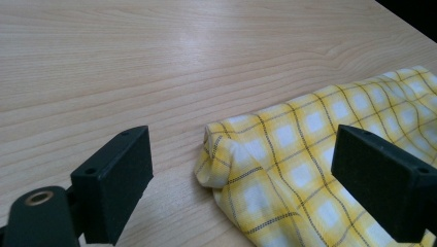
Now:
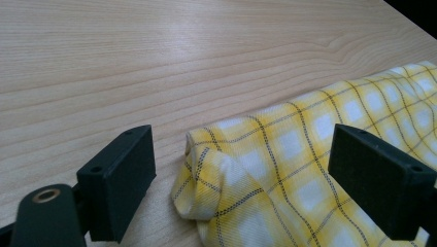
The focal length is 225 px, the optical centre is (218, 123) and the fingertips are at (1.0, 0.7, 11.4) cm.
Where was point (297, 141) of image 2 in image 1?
[291, 133]
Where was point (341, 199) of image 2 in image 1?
[327, 179]
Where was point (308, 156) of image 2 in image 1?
[300, 145]
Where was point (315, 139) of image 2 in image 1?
[306, 132]
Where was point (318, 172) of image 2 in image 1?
[309, 158]
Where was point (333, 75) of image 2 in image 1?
[329, 80]
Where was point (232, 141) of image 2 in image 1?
[239, 132]
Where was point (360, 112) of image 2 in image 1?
[346, 111]
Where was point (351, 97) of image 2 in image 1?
[339, 98]
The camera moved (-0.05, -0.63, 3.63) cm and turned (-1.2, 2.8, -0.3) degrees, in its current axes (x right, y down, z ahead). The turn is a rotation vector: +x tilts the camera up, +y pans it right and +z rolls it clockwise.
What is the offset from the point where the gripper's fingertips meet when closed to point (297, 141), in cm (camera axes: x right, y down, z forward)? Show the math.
Same point in image 1: (291, 133)
Lens distortion: small
With the camera's turn undone = (291, 133) rotated by (1.2, -2.8, 0.3) degrees = (279, 129)
Parallax in x = 279 - 297 = -18 px
Pixels from centre = 279 - 218 = 61 px
Depth = (focal length * move right - pixels from centre * move ahead) / parallax = (225 * (-0.05) - 61 * 3.63) / (-18) = (-11.25 - 221.43) / (-18) = -232.68 / (-18) = 12.9 cm
Right of the camera = (x - centre x) * depth / focal length = (297 - 218) * 12.9 / 225 = 4.5 cm
Down from the camera = (y - centre y) * depth / focal length = (141 - 123) * 12.9 / 225 = 1.0 cm
From the fingertips = (right, down, depth) - fingertips = (4.5, 1.0, 12.9) - (1.0, 0.7, 11.4) = (3.5, 0.3, 1.5) cm
Would closing now pinch that exact spot? maybe
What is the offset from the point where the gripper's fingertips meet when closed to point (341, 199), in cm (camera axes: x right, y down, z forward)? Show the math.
Same point in image 1: (327, 179)
Lens distortion: small
With the camera's turn undone = (327, 179) rotated by (1.2, -2.8, 0.3) degrees = (313, 173)
Parallax in x = 313 - 341 = -28 px
Pixels from centre = 313 - 218 = 95 px
Depth = (focal length * move right - pixels from centre * move ahead) / parallax = (225 * (-0.05) - 95 * 3.63) / (-28) = (-11.25 - 344.85) / (-28) = -356.1 / (-28) = 12.7 cm
Right of the camera = (x - centre x) * depth / focal length = (341 - 218) * 12.7 / 225 = 6.9 cm
Down from the camera = (y - centre y) * depth / focal length = (199 - 123) * 12.7 / 225 = 4.3 cm
From the fingertips = (right, down, depth) - fingertips = (6.9, 4.3, 12.7) - (1.0, 0.7, 11.4) = (5.9, 3.6, 1.3) cm
Would closing now pinch that exact spot? no
